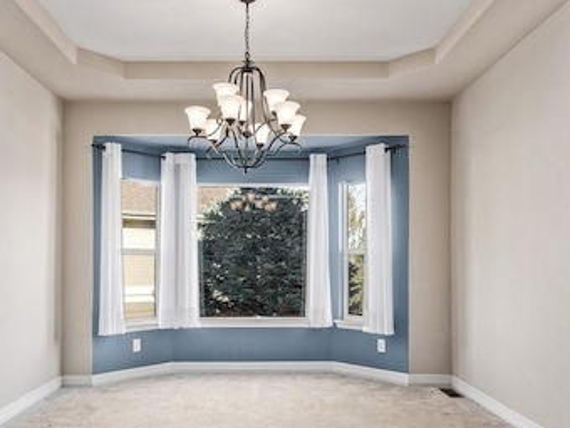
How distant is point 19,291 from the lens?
4117 mm

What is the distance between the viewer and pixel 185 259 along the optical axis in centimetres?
570

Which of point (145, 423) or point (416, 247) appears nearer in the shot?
point (145, 423)

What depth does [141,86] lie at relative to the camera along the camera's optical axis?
4.69 metres

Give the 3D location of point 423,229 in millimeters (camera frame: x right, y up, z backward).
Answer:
(1259, -151, -5258)

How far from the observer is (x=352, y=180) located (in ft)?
19.3

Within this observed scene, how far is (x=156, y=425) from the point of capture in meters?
3.75

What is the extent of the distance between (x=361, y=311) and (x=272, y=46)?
9.37 ft

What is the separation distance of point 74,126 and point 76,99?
0.24 m

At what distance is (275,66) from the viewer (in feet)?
14.9

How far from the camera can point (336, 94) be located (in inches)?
197

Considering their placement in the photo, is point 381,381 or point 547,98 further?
point 381,381

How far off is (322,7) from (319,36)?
43cm

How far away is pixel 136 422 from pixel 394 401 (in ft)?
6.70

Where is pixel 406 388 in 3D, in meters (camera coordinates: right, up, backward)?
(1.08, -1.56, -4.97)

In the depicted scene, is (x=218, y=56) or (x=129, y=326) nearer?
(x=218, y=56)

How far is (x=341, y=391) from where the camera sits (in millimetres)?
4851

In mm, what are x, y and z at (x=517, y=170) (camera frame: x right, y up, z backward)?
(1573, 285, -3975)

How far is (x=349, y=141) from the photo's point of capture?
569cm

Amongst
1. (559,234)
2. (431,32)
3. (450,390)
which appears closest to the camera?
(559,234)

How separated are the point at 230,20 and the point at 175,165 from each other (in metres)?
2.26

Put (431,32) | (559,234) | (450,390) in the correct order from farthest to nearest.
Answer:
(450,390) → (431,32) → (559,234)

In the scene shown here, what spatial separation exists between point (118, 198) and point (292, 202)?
187 cm
